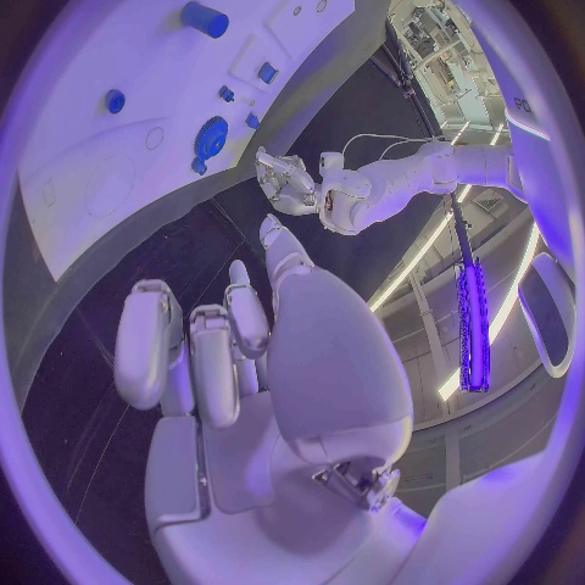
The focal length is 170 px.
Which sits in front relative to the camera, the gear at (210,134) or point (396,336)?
the gear at (210,134)

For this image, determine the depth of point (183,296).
0.735 metres

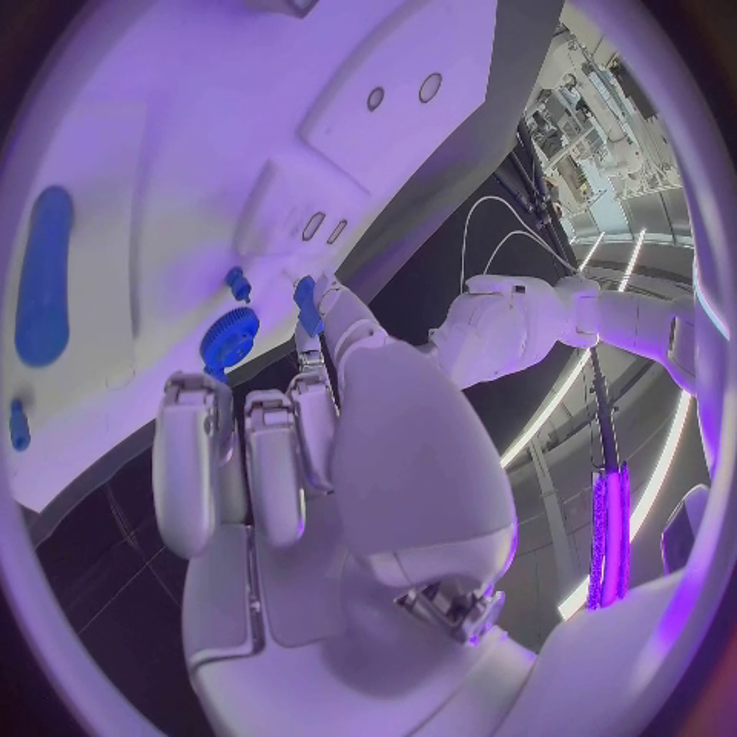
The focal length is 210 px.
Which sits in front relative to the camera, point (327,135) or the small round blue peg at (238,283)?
point (327,135)

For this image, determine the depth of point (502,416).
1.035 metres

